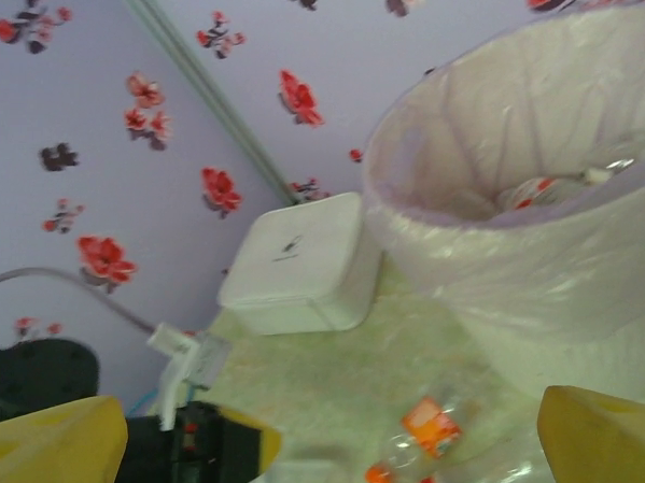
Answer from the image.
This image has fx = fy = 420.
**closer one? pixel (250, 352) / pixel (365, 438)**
Pixel (365, 438)

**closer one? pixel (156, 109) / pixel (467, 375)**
Pixel (467, 375)

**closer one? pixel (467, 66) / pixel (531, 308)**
Pixel (531, 308)

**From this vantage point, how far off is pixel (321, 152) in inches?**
33.3 inches

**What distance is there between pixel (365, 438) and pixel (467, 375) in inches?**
5.9 inches

